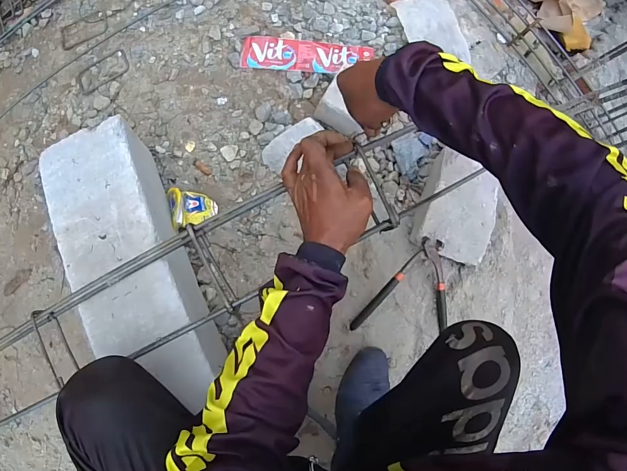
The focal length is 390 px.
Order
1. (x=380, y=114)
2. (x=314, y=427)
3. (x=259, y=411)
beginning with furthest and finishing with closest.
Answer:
1. (x=314, y=427)
2. (x=380, y=114)
3. (x=259, y=411)

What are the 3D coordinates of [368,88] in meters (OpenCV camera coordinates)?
(0.057, -0.153, 0.382)

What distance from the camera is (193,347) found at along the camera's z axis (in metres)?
0.462

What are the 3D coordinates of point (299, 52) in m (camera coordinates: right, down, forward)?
(-0.027, -0.366, 0.720)

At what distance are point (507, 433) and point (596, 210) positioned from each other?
745mm

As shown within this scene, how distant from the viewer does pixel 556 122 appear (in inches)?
9.91

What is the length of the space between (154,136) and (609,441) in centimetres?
78.1

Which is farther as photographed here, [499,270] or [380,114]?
[499,270]

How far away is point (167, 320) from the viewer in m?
0.465

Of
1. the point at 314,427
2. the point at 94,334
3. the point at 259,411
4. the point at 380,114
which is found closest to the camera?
the point at 259,411

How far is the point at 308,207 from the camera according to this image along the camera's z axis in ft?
1.349

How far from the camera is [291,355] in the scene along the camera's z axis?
1.164ft

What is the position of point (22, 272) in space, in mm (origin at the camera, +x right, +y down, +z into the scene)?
(-593, 71, 626)

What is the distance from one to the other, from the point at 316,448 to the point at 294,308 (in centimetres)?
43.2

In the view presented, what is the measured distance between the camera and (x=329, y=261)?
39.5 cm

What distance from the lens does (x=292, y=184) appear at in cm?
43.7

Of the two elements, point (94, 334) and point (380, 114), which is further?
point (94, 334)

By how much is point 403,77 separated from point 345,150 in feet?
0.491

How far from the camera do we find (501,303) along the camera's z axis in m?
0.726

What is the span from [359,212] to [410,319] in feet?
1.283

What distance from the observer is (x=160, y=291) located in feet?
1.530

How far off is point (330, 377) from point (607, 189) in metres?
0.567

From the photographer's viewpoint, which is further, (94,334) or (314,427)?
(314,427)
